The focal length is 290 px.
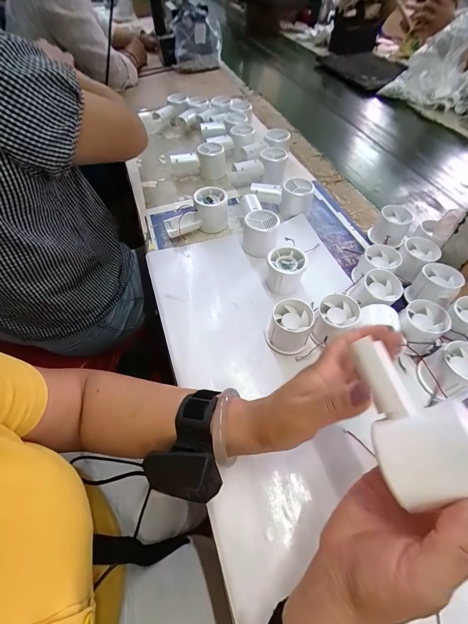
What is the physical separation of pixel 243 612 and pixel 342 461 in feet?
0.526

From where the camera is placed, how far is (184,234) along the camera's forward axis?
0.500m

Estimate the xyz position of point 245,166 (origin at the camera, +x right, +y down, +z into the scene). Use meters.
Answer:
(0.023, -0.290, 0.577)

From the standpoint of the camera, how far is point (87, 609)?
203mm

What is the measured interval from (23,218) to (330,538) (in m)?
0.524

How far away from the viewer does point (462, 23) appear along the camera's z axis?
78.8 centimetres

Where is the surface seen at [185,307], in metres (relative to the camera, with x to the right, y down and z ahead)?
(-0.071, -0.007, 0.418)

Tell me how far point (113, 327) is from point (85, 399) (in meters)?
0.349

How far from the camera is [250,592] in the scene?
251 mm

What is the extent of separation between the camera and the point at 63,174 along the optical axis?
1.368 feet

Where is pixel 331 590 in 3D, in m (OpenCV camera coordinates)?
(0.063, 0.181, 0.187)

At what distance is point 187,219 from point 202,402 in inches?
13.19

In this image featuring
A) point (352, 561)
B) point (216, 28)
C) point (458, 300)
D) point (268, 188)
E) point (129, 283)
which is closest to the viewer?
point (352, 561)

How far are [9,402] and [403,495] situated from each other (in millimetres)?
285

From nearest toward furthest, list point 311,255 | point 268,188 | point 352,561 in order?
point 352,561 → point 311,255 → point 268,188

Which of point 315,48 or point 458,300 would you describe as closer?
point 458,300

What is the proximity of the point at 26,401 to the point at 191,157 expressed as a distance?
1.763ft

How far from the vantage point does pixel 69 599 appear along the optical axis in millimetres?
196

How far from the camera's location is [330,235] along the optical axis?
0.518m

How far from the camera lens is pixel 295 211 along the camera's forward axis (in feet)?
1.709

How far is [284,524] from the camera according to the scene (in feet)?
0.906

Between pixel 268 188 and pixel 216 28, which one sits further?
pixel 216 28

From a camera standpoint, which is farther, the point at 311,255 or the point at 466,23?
the point at 466,23
